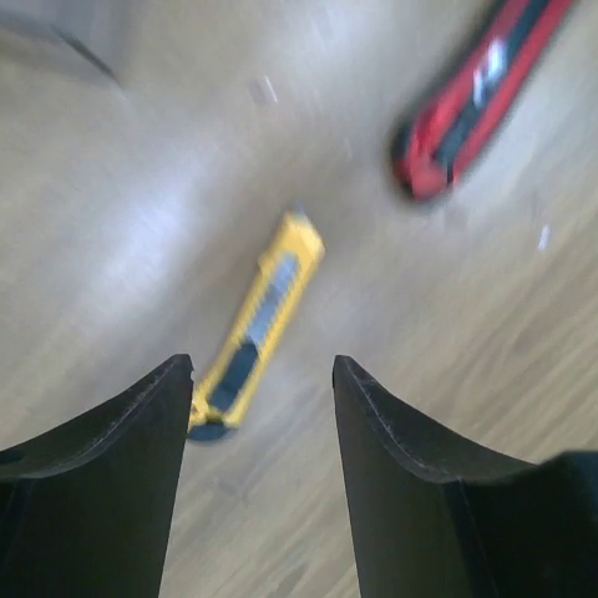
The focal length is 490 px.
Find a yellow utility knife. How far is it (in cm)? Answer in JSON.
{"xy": [287, 267], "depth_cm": 24.1}
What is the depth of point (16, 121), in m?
0.224
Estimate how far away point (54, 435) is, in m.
0.087
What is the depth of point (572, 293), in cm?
26.6
